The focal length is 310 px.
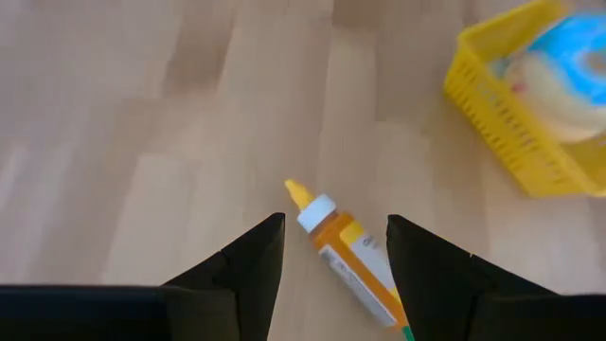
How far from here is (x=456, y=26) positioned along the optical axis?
321mm

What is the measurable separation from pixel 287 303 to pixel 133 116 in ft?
0.625

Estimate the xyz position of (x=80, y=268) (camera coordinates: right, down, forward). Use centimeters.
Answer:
(-15.3, 6.5, 20.7)

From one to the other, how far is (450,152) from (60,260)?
1.015 ft

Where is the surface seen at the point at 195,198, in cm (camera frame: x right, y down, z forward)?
(-8.3, 1.9, 23.1)

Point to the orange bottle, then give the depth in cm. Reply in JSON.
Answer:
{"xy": [350, 260], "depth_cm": 19.5}

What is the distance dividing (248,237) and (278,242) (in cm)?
1.1

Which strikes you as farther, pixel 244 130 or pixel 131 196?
pixel 244 130

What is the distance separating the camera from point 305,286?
217 millimetres

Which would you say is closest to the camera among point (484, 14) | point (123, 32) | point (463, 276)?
point (463, 276)

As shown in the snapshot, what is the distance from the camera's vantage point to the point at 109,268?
0.208m

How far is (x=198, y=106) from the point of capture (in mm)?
259

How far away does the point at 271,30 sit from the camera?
0.295 meters

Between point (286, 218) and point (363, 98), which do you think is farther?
point (363, 98)

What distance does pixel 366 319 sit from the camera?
0.698ft

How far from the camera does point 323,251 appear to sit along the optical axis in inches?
8.02

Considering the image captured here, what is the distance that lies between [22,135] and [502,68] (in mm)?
395

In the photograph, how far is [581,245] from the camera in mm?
248
